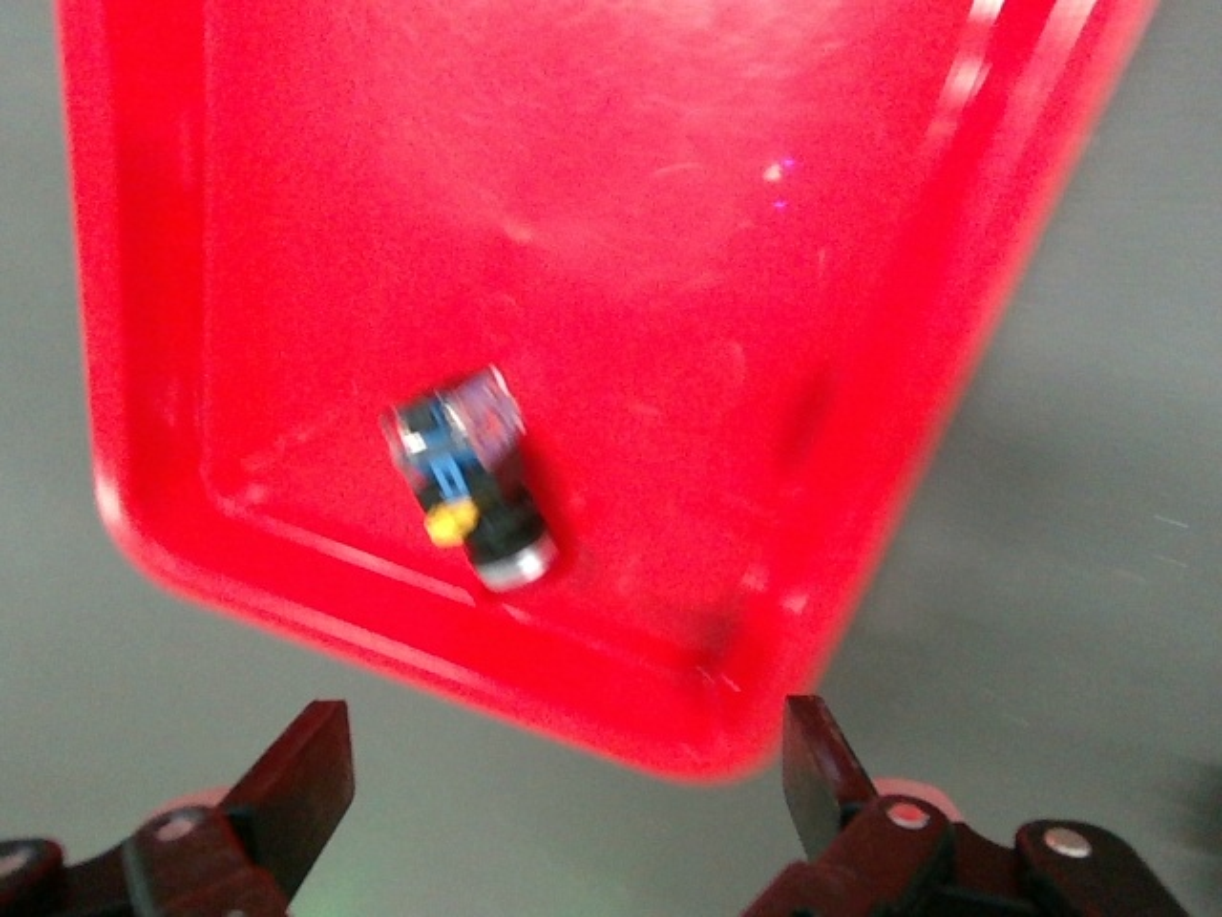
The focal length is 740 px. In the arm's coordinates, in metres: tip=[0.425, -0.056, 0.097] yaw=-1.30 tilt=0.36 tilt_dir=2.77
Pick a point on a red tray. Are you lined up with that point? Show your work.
Red tray: pixel (732, 230)
Going straight down, the gripper lands at: (653, 535)
Gap right in the image ≈ 0.023 m
Gap up in the image ≈ 0.103 m
Image right, in the arm's axes = (cos(yaw), sin(yaw)) = (cos(-1.30), sin(-1.30)) = (0.267, -0.964)
Image up, in the arm's axes = (-sin(yaw), cos(yaw)) = (0.964, 0.267)
Move = gap right × image right + gap up × image up = 0.023 × (0.267, -0.964) + 0.103 × (0.964, 0.267) = (0.105, 0.005) m
Goal = tip + move = (0.425, -0.056) + (0.105, 0.005) = (0.530, -0.051) m
Distance to move = √(0.105² + 0.005²) = 0.105 m
Lined up (within 0.02 m)? 0.105 ≥ 0.02, so no
